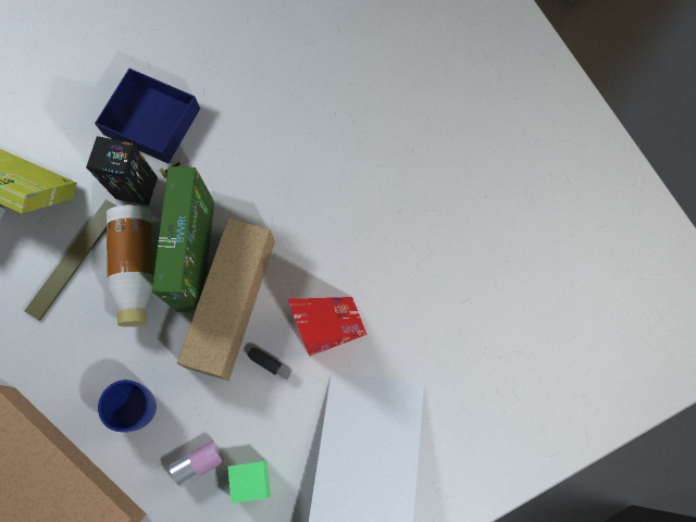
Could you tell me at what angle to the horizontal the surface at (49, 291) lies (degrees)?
1 degree
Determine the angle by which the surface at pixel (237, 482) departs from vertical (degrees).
90 degrees
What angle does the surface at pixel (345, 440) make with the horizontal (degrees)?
14 degrees
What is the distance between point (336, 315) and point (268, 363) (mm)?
91 mm
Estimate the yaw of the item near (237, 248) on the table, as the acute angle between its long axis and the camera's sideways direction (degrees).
74 degrees
